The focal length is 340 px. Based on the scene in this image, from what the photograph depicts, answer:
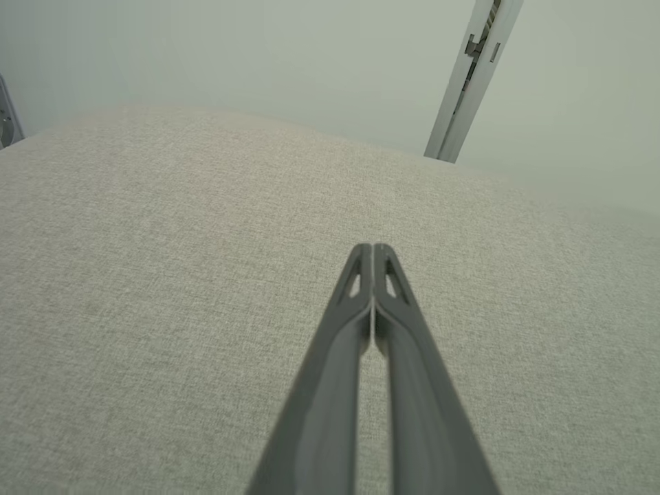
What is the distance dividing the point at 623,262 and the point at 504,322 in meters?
0.189

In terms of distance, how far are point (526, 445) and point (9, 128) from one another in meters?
1.128

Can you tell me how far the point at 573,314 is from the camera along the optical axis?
23.4 centimetres

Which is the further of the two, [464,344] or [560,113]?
[560,113]

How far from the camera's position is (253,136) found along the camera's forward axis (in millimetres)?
388

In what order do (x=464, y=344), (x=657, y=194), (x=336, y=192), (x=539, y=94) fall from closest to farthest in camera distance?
(x=464, y=344) → (x=336, y=192) → (x=539, y=94) → (x=657, y=194)

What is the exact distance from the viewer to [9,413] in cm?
15.3

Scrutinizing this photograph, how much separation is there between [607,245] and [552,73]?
0.467 metres

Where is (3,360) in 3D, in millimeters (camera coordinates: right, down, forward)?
(-157, 55, 169)

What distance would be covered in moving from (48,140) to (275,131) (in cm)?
22.4

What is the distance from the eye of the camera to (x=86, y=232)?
23.5cm

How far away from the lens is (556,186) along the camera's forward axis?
0.744 metres

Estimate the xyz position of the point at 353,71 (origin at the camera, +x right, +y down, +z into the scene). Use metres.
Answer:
(0.047, -0.355, 0.657)

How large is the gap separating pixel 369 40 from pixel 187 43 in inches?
14.29

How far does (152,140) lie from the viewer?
347mm

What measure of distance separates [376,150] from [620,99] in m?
0.593

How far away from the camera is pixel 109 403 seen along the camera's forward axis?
16.1cm

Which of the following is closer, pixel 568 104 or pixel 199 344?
pixel 199 344

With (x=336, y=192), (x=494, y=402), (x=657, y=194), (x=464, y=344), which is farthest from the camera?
(x=657, y=194)

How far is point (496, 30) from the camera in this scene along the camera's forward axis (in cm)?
57.4

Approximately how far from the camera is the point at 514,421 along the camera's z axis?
0.174m

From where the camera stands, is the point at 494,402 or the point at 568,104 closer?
the point at 494,402

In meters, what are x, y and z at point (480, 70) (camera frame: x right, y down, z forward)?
(0.297, -0.350, 0.620)
